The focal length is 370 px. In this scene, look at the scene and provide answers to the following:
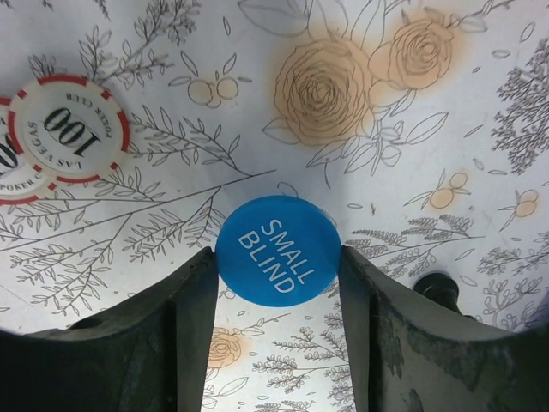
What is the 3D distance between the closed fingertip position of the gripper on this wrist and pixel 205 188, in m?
0.043

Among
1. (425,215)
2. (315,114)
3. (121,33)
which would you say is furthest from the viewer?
(425,215)

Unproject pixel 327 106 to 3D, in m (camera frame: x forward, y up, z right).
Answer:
(0.151, 0.040, 0.021)

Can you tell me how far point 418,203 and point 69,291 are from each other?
0.169m

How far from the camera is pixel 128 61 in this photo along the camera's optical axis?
0.444 feet

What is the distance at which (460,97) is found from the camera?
0.155m

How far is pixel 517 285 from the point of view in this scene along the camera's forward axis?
0.206 metres

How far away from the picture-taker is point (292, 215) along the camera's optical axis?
13.9 cm

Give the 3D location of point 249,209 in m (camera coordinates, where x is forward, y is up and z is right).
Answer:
(0.138, -0.001, -0.009)

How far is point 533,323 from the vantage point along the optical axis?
220 mm

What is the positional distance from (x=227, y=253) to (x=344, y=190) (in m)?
0.061

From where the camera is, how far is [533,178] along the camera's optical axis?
0.579 feet

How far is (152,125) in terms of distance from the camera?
146mm

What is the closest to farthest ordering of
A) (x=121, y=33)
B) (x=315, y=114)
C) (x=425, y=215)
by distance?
(x=121, y=33) < (x=315, y=114) < (x=425, y=215)

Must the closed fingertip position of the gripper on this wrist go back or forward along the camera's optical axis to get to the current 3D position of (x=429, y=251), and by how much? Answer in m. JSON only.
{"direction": "forward", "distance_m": 0.039}

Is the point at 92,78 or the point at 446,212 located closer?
the point at 92,78

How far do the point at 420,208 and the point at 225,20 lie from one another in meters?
0.119

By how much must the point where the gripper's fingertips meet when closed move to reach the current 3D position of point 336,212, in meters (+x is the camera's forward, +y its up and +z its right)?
(0.023, 0.017, 0.027)

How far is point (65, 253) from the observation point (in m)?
0.165

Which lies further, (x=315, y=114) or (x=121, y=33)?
(x=315, y=114)

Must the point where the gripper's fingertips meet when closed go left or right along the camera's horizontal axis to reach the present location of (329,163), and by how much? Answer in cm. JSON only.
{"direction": "right", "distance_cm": 2.2}

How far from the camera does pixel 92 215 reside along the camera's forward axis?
0.159 metres

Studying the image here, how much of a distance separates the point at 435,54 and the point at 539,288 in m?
0.153

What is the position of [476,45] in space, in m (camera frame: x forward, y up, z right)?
(0.147, 0.064, 0.081)

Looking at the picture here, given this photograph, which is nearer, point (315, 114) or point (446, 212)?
point (315, 114)

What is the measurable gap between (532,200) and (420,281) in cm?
6.8

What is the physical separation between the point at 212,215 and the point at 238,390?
11.5 cm
